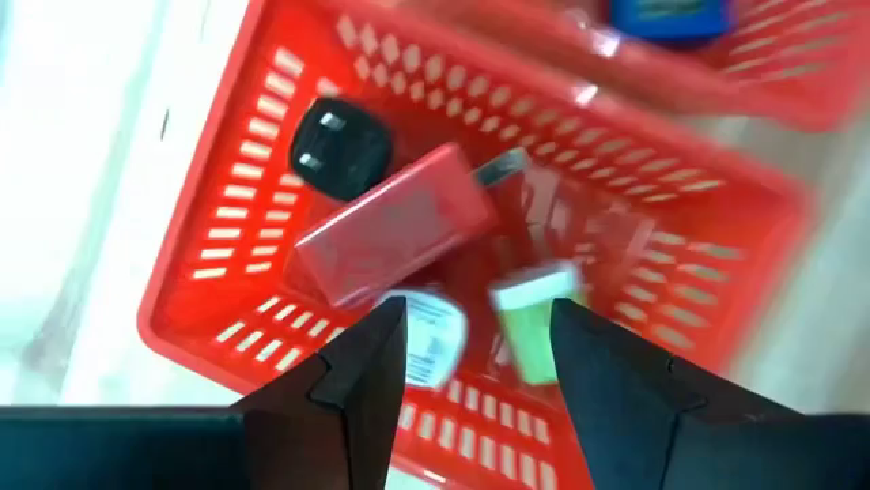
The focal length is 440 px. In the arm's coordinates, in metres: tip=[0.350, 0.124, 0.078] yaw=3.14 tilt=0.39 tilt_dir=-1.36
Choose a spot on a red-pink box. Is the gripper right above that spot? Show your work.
Red-pink box: at (394, 223)
Where the gripper would land: (479, 304)
Offset right in the image ≈ -0.023 m
Offset up in the image ≈ 0.027 m
Image right, in the arm's axes = (cos(yaw), sin(yaw)) = (cos(3.14), sin(3.14)) = (-1.000, 0.002)
Image up, in the arm's axes = (-sin(yaw), cos(yaw)) = (-0.002, -1.000)
Move = offset right * image right + offset up * image up = -0.023 * (-1.000, 0.002) + 0.027 * (-0.002, -1.000) = (0.023, -0.027) m
New position = tip + move = (0.350, 0.124) + (0.023, -0.027) = (0.373, 0.097) m
Distance to move = sqrt(0.023^2 + (-0.027)^2) = 0.035 m
Lined up (within 0.02 m)? 0.035 >= 0.02, so no
